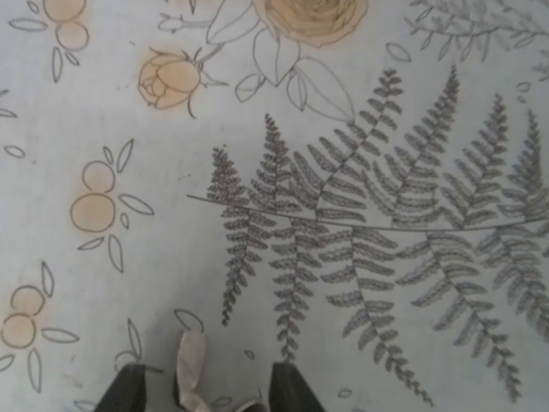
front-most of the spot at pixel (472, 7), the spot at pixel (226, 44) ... the spot at pixel (226, 44)
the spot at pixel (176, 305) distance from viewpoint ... 10.2 cm
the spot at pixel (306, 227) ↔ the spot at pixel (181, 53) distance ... 6.4 cm
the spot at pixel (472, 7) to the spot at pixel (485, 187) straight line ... 5.9 cm
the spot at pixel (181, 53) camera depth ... 10.5 cm
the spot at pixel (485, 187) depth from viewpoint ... 13.2 cm
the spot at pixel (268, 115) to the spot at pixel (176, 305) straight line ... 6.1 cm
